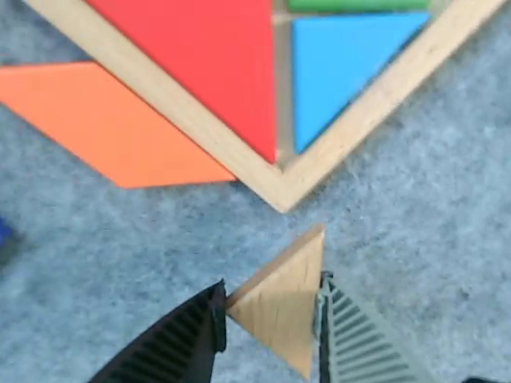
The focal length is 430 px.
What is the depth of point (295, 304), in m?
0.123
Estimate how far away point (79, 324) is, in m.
0.159
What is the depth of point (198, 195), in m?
0.137
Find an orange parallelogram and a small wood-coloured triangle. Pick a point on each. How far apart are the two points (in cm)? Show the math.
Orange parallelogram: at (102, 121), depth ≈ 11.8 cm
Small wood-coloured triangle: at (281, 308), depth ≈ 12.4 cm
Offset in the image plane ≈ 7.1 cm
Depth offset = 12.4 - 11.8 = 0.6 cm
Distance = √(offset in the image plane² + depth offset²) = √(7.1² + 0.6²) = 7.1 cm
